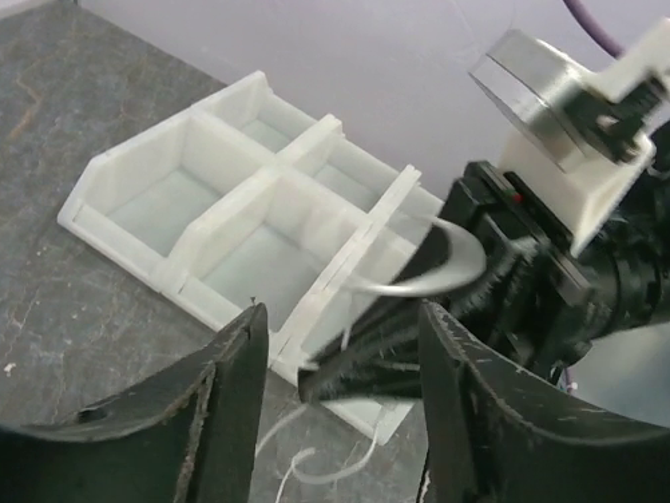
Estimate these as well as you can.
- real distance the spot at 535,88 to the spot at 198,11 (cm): 72.9
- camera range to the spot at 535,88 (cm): 16.8
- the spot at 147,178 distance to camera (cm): 57.1
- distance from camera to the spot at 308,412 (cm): 48.0
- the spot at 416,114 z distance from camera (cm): 76.4
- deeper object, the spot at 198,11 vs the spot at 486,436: spot at 198,11
